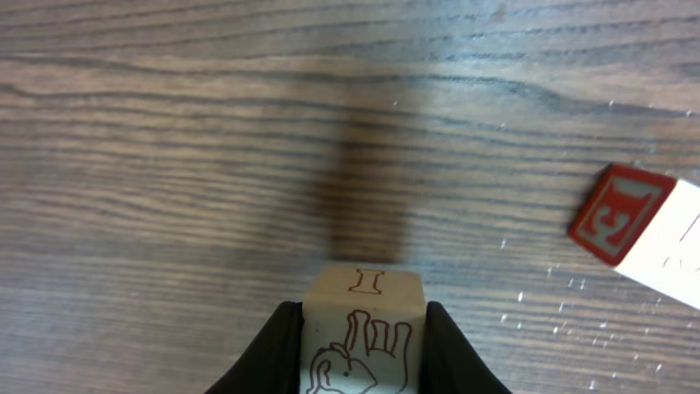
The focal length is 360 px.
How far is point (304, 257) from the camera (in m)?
0.141
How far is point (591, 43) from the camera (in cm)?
11.4
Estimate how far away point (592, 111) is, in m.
0.118
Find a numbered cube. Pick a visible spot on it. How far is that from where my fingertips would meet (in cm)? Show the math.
Where the fingertips would meet: at (347, 323), depth ≈ 9.5 cm
Numbered cube: at (363, 311), depth ≈ 8.4 cm
Ahead = object depth − fingertip depth = 8.4 − 9.5 = -1.1 cm
Right of the fingertips ≈ 0.4 cm
Down from the fingertips ≈ -0.7 cm
Distance = √(ahead² + right² + down²) = √((-1.1)² + 0.4² + (-0.7)²) = 1.4 cm
